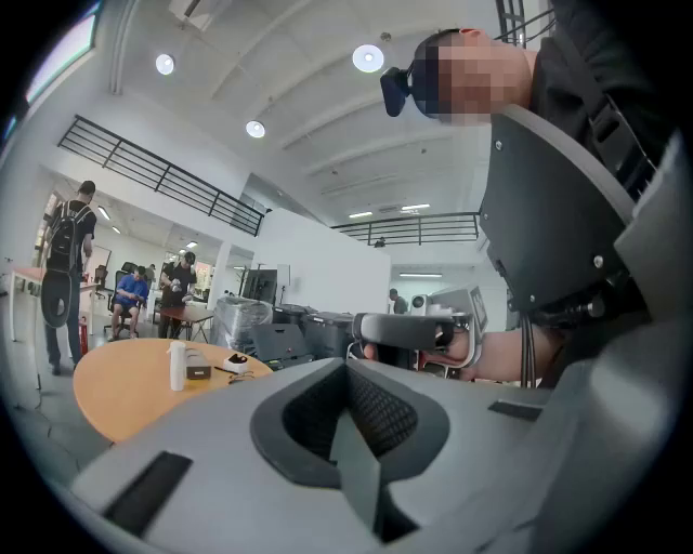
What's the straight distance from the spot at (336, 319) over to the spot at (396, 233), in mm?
They're about 4539 millimetres apart.
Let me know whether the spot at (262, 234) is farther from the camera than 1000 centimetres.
No
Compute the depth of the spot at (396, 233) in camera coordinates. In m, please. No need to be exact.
Close to 5.77 metres.
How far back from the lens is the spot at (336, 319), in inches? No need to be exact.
I'd say 92 inches.
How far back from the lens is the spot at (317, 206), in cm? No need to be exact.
It's roughly 894 centimetres from the lens.
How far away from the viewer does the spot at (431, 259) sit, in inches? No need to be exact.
It's roughly 181 inches from the lens.
